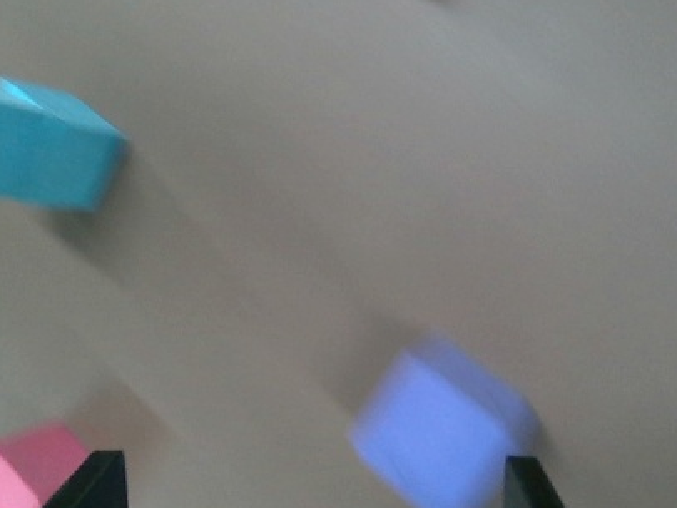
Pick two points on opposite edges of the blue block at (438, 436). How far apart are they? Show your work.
Physical span ≈ 7.8 cm
Opposite edges: (398, 491), (486, 371)
Span in pixels = √((486 - 398)² + (491 - 371)²) = 149 px
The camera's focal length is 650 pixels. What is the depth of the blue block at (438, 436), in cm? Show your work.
Depth = focal length · physical span / span in pixels = 650 · 7.8 / 149 = 34.0 cm
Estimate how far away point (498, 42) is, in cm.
36.3
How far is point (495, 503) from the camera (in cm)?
36.1
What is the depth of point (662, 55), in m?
0.33
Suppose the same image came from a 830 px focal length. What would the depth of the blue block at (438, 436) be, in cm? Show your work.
Depth = focal length · physical span / span in pixels = 830 · 7.8 / 149 = 43.4 cm
